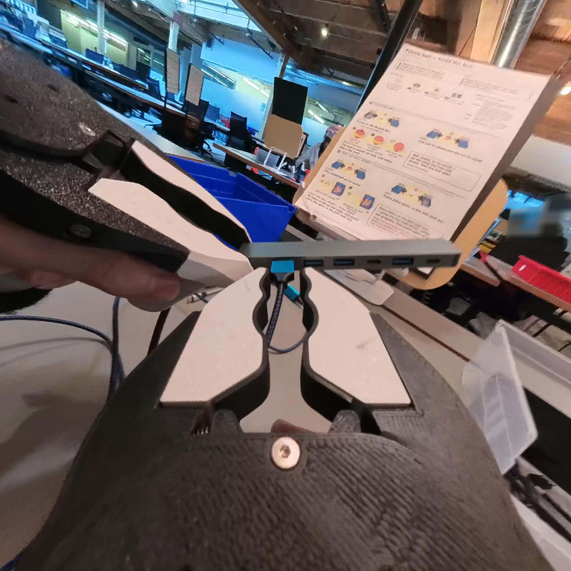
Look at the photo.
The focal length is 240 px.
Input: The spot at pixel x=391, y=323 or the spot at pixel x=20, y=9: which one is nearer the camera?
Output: The spot at pixel x=391, y=323.
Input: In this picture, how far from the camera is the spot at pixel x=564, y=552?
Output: Approximately 15.9 cm.
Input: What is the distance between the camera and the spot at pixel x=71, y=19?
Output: Approximately 439.2 cm.
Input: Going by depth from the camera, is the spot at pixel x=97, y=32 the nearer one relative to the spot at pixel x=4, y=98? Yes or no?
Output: No.
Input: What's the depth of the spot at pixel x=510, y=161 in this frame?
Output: Approximately 41.4 cm.
